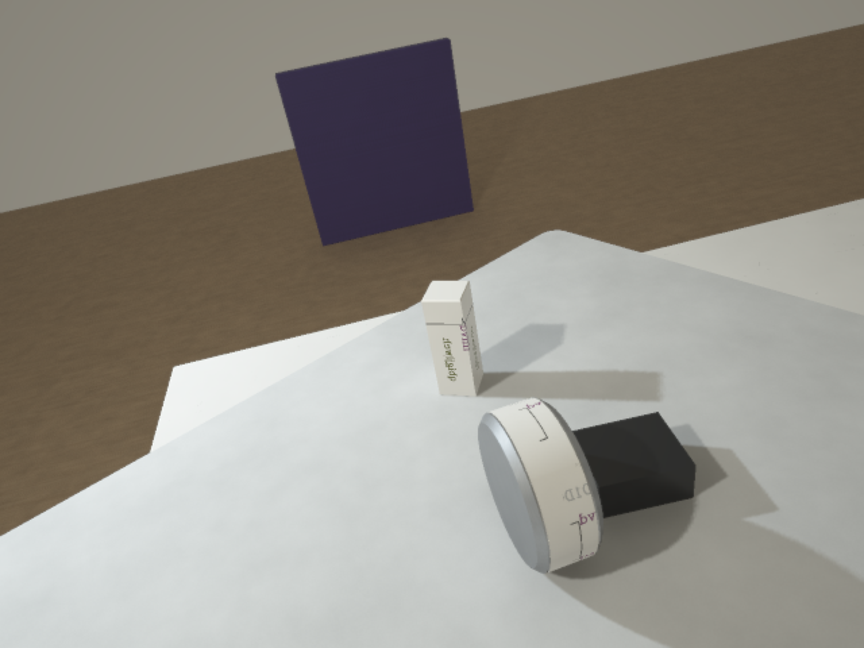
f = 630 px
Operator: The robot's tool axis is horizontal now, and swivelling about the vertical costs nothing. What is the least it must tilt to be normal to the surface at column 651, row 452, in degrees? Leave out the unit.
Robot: 90
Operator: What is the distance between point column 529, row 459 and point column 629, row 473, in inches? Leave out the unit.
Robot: 3.4
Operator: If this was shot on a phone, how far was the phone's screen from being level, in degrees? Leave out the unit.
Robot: 58
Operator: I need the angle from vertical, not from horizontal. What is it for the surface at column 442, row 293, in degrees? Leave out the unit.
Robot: 89
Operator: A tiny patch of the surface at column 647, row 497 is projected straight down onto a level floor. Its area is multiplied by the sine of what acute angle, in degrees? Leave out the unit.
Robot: 0
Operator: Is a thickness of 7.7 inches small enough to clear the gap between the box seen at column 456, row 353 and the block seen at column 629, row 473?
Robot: no
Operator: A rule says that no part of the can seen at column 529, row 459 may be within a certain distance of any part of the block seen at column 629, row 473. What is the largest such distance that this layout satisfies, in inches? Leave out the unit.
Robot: 0.7
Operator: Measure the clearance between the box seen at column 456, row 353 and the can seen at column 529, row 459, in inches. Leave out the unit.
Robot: 3.5
